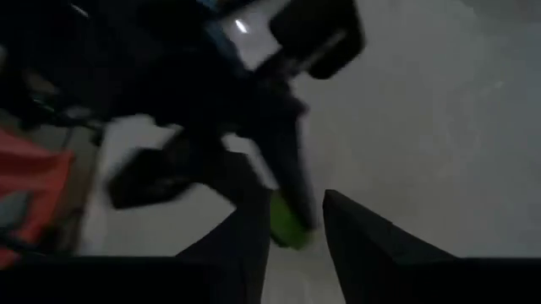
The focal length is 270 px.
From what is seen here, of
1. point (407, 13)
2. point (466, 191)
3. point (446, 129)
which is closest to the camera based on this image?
point (466, 191)

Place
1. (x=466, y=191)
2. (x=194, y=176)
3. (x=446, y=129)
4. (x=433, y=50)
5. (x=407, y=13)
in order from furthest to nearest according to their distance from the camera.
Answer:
(x=407, y=13) > (x=433, y=50) > (x=446, y=129) > (x=466, y=191) > (x=194, y=176)

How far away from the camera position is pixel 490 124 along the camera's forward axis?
204 mm

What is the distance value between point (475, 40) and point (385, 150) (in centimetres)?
13.9

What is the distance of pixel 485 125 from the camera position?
0.671 feet

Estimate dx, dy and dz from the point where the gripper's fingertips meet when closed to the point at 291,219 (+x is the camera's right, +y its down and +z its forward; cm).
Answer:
(-0.1, 1.8, 4.1)

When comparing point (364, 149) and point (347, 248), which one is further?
point (364, 149)

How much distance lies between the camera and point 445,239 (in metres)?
0.176

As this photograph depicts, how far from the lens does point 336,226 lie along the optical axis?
9.0 cm

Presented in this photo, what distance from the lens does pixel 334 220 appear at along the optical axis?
0.301 ft

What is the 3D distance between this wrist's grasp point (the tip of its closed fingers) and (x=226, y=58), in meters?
0.079

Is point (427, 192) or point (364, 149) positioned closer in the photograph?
point (427, 192)

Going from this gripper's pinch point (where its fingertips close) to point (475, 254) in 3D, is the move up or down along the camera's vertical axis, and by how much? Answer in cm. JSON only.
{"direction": "down", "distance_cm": 4.3}

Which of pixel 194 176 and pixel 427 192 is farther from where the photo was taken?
pixel 427 192

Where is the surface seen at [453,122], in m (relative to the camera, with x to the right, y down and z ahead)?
(0.143, -0.025, 0.216)

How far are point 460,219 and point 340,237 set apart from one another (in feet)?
0.451

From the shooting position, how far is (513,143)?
0.190m

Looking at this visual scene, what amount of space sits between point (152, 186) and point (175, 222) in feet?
0.331

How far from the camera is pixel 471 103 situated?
218 millimetres

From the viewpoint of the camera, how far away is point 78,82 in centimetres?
12.9

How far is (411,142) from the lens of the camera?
0.220 meters

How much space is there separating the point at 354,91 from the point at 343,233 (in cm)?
21.5

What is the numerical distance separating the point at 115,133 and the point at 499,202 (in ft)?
1.451

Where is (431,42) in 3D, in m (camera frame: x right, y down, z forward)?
(0.155, -0.109, 0.267)

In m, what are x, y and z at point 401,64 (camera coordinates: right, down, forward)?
(0.126, -0.087, 0.267)

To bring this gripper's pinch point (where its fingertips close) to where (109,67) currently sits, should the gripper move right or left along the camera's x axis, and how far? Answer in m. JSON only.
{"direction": "left", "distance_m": 0.086}
